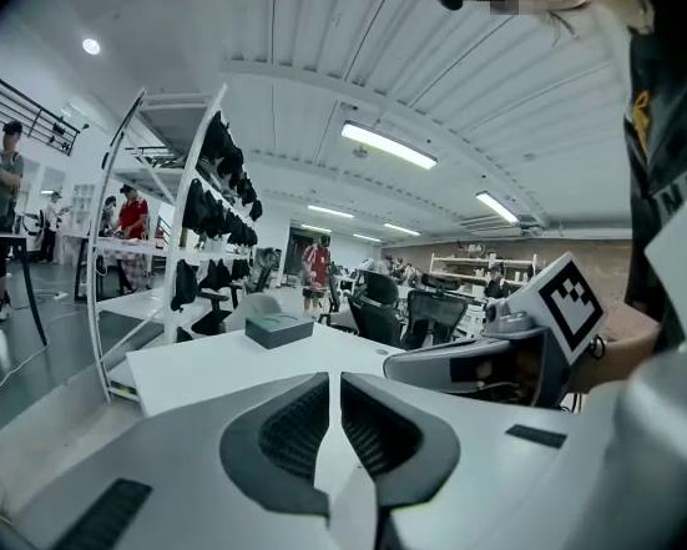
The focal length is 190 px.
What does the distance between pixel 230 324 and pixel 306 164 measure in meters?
3.317

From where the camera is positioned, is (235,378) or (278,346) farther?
(278,346)

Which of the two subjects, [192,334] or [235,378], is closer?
[235,378]

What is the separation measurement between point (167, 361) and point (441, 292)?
173.8cm

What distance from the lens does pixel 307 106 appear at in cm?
184.5

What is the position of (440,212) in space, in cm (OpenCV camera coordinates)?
(238.2, -153.1, 424.4)

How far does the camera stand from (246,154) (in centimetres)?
296.8

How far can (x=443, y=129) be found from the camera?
177.7 centimetres

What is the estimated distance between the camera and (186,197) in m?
0.733

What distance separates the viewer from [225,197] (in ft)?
5.480

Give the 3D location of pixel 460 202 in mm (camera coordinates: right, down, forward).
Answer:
(2563, -1586, 3637)

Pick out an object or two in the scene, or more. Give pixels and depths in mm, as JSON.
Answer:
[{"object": "teal box", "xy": [279, 328], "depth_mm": 643}]

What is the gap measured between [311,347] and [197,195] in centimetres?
93.4

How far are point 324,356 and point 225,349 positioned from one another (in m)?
0.344

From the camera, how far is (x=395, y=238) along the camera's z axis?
517.3 cm

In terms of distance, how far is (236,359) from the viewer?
0.492 meters

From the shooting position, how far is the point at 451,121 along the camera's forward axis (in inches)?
65.29

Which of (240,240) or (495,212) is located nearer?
(240,240)
